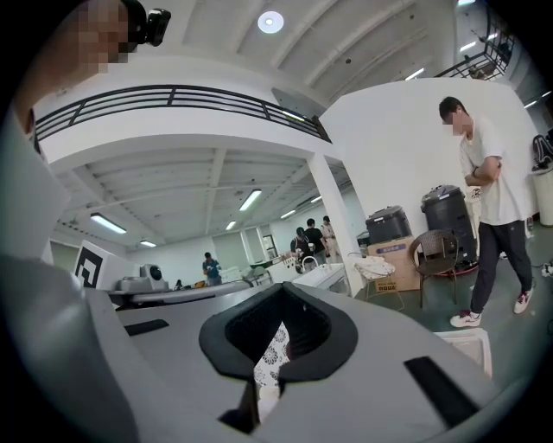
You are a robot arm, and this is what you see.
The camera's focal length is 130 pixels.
**Question:** Estimate the true distance between point 332,122 and point 245,143. (Unit: metres) A rough figure will do.
**Answer:** around 2.3 m

**Question:** Which of the two, point 245,143 or point 326,153, is further from the camera?
**Answer:** point 326,153

**Question:** Of the two, point 332,122 and point 244,264, which is closest to the camera?
**Answer:** point 332,122

